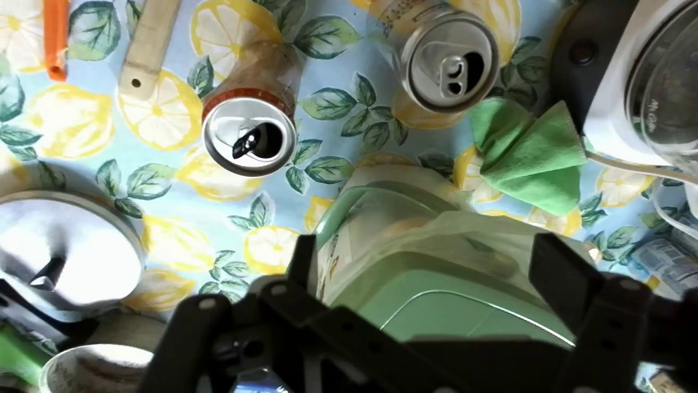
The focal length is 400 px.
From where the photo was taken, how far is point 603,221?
0.500 metres

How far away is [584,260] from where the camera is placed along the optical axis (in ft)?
0.431

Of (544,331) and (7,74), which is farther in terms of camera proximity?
(7,74)

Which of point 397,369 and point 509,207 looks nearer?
point 397,369

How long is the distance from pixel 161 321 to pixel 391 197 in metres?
0.365

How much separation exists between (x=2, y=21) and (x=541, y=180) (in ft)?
1.665

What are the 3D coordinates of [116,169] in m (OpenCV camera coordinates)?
(-0.233, -0.030, 0.396)

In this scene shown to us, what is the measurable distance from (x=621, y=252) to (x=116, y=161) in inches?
24.23

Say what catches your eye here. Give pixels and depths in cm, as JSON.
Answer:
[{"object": "lemon-patterned desk", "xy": [191, 234], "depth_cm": 44.5}, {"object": "green cloth", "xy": [528, 159], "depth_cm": 39.3}, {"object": "white coffee maker", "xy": [612, 109], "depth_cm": 36.9}, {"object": "orange can", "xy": [251, 118], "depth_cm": 22.9}, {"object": "silver cold-brew can", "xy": [439, 58], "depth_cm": 22.3}]

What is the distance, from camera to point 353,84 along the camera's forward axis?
1.234ft

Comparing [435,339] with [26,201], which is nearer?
[435,339]

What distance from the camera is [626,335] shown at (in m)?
0.088

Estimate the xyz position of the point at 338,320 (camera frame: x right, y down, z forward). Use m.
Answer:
(-0.003, 0.028, 0.094)

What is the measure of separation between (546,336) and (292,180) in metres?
0.277

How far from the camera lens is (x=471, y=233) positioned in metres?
0.244

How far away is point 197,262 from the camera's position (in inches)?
18.39

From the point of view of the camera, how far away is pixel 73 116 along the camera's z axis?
0.364 meters

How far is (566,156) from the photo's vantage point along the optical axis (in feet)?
1.237
